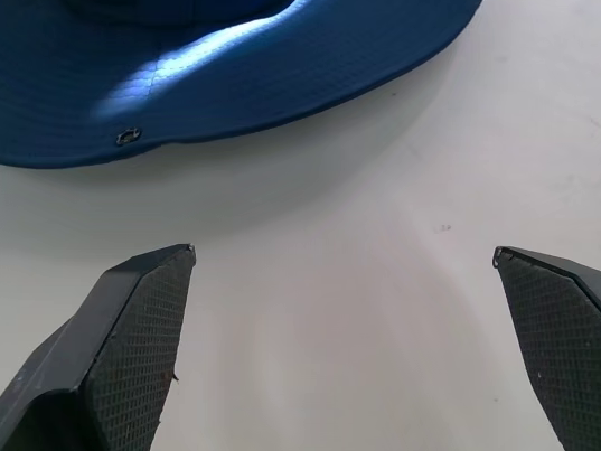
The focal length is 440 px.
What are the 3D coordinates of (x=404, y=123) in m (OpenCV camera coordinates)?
(0.046, -0.045, 0.196)

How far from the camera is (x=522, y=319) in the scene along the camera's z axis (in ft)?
0.302

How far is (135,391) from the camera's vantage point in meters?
0.070

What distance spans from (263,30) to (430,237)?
0.362 feet

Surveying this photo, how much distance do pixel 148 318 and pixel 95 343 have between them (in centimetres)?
1.4

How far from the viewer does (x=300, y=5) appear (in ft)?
0.629

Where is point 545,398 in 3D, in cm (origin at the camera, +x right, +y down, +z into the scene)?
(4.7, 3.3, 8.2)

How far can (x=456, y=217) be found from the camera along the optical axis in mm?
181

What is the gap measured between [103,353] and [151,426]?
0.023 m

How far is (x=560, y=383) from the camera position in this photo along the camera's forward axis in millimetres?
77

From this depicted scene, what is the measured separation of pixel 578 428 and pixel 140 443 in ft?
0.237

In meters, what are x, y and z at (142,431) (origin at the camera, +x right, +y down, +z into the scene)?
(-0.026, 0.034, 0.072)

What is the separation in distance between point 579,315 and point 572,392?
0.014m

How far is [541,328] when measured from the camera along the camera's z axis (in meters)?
0.084

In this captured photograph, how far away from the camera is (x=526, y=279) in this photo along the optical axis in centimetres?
9.0

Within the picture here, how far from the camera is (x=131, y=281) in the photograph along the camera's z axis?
2.87 inches

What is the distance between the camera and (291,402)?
0.144 m
